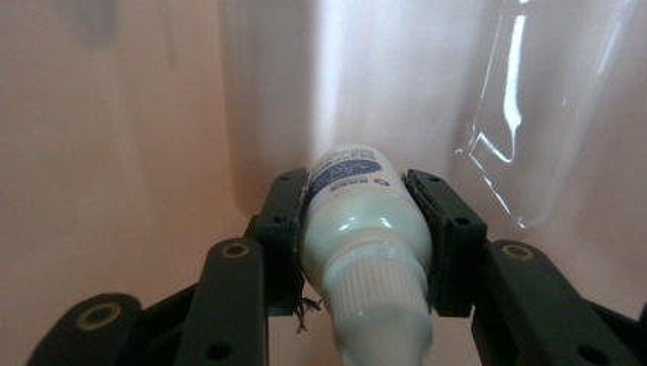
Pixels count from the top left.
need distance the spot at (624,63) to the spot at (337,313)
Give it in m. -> 0.135 metres.
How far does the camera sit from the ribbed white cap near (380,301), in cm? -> 5.8 centimetres.
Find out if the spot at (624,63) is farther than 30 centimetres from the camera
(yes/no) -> No.
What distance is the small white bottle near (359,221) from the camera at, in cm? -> 7.5 centimetres.
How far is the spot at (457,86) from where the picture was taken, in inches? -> 4.9 inches.
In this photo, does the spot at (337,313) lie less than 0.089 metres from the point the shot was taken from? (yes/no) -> Yes.
